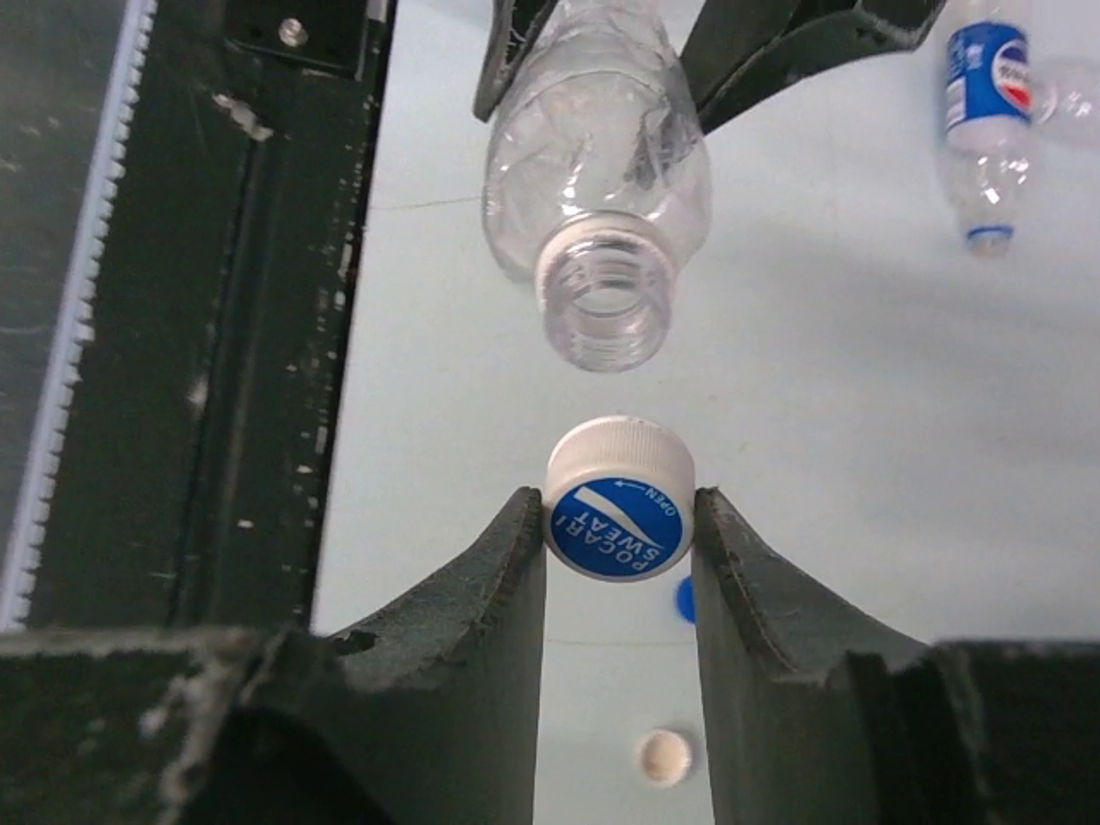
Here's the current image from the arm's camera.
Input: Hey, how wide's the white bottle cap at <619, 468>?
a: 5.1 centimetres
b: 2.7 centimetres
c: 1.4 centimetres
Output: b
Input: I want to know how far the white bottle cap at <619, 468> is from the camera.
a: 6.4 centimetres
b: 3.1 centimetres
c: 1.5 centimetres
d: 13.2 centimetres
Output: d
